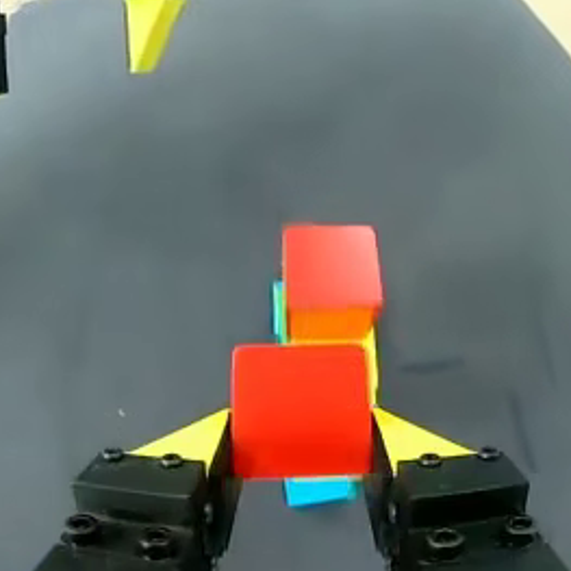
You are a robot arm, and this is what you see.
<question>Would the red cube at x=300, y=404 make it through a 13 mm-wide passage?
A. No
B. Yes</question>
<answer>A. No</answer>
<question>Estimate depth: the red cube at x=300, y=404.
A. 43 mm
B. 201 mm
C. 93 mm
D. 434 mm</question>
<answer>C. 93 mm</answer>
